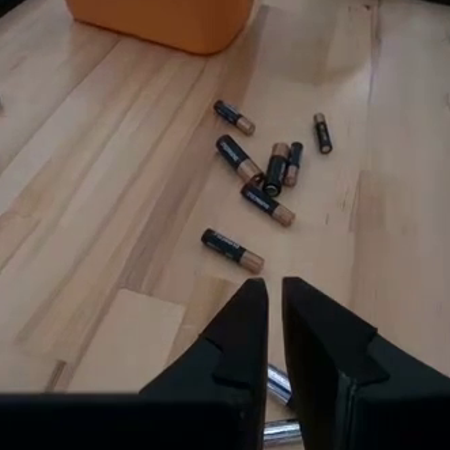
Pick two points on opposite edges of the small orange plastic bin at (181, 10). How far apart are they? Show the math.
True size ~ 18.1 cm
Opposite edges: (72, 14), (249, 14)
Size in the image = 249 - 72 = 177 px
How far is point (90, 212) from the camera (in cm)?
30.0
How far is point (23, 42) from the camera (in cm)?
42.9
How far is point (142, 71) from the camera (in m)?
0.414
